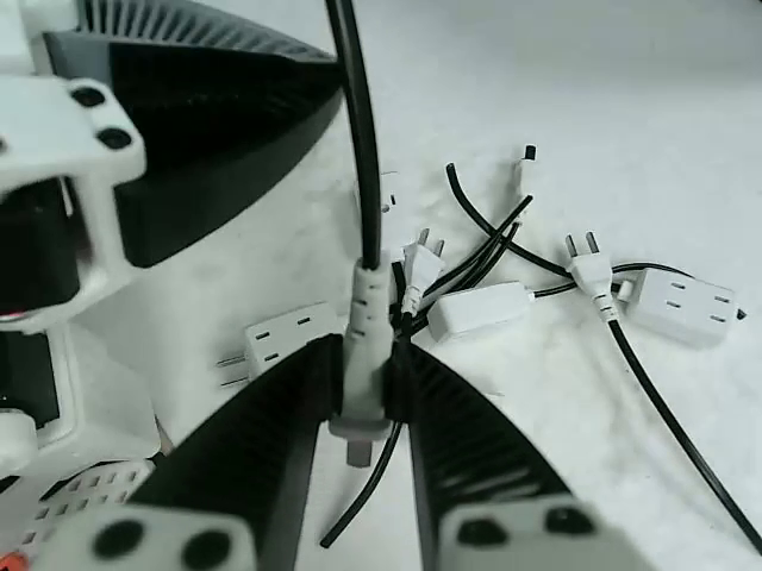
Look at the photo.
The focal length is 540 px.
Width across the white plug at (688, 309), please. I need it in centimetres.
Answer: 3.3 centimetres
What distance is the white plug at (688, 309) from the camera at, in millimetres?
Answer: 278 millimetres
